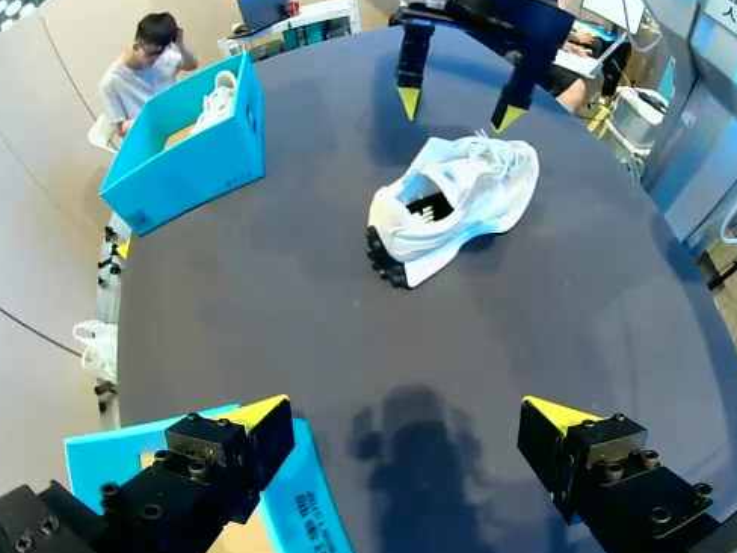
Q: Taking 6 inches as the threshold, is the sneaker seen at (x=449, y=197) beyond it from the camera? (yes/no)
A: yes
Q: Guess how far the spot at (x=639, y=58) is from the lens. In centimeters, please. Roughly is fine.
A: roughly 141 centimeters
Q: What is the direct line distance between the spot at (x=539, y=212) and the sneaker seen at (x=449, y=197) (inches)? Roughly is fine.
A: roughly 7 inches
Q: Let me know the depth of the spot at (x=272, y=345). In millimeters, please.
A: roughly 382 millimeters
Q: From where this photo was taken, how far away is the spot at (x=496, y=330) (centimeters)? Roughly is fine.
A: roughly 35 centimeters
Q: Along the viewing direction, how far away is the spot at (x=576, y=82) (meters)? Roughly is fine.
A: roughly 0.94 meters
